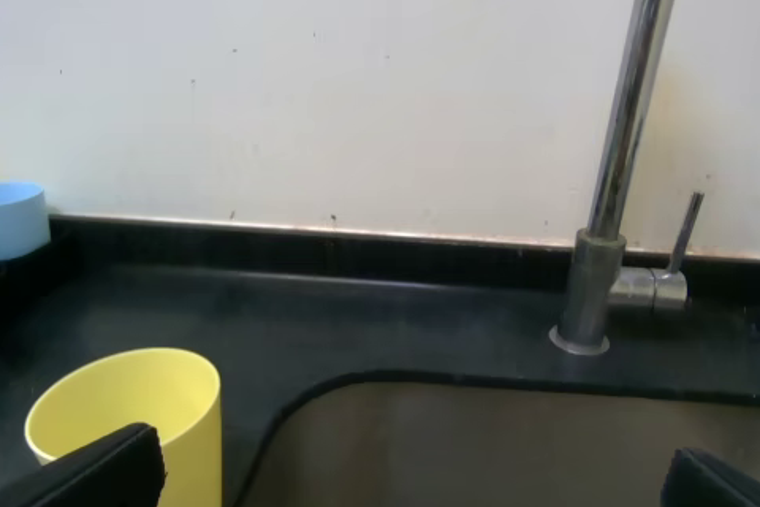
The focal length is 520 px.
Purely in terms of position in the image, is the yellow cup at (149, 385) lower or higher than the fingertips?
higher
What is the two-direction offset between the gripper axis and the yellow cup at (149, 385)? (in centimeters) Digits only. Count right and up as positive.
-13.7, -9.5
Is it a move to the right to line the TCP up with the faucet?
yes
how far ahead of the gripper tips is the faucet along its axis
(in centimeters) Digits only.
27.9
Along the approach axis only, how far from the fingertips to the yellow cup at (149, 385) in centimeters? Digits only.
13.5
